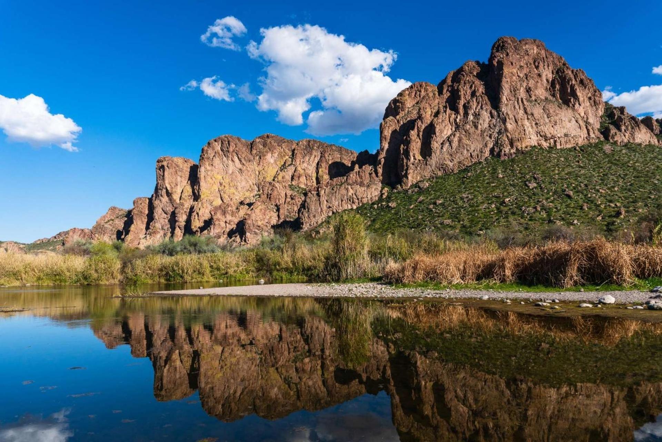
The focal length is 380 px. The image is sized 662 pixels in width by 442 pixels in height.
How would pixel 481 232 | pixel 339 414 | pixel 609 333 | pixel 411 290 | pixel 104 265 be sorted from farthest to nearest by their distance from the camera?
pixel 481 232
pixel 104 265
pixel 411 290
pixel 609 333
pixel 339 414

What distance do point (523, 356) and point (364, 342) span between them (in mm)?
3418

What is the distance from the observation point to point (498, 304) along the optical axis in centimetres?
1475

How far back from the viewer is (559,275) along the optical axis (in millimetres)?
17734

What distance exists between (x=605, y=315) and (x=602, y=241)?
7.24 metres

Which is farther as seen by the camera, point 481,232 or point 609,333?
point 481,232

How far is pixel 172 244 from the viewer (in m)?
67.1

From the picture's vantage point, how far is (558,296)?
15812 millimetres

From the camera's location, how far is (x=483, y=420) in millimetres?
4508

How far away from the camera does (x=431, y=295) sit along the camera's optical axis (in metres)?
18.3

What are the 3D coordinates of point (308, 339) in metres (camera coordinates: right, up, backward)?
(-0.56, -2.96, -9.37)

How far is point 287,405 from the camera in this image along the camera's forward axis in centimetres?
534

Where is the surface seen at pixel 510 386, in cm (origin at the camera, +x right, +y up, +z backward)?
(265, -244, -555)

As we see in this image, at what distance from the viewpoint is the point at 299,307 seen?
1593 cm

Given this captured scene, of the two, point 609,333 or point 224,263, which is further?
point 224,263

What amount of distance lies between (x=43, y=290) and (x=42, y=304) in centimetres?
1057

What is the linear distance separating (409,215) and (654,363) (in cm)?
6165

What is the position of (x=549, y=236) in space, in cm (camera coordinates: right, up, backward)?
(2465, -169, -4244)

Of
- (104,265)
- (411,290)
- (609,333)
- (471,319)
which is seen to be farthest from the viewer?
(104,265)

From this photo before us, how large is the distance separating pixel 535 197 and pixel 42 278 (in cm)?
6278

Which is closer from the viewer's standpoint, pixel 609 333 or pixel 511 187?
pixel 609 333

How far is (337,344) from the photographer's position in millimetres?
8875

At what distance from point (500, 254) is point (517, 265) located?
151 cm
